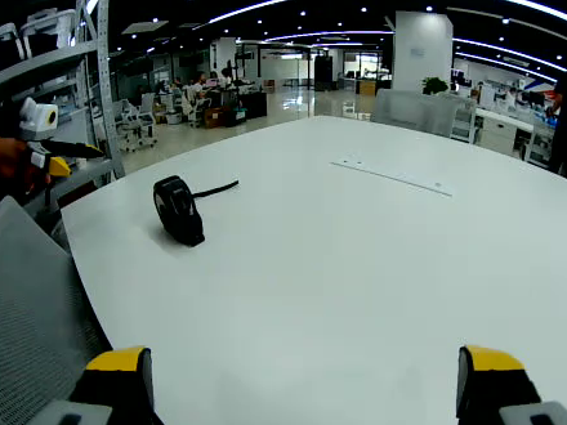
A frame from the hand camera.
- distance from the spot at 253,330 to the tape measure at 177,207? Tell me briefly.
- Looks like 20.9 cm.
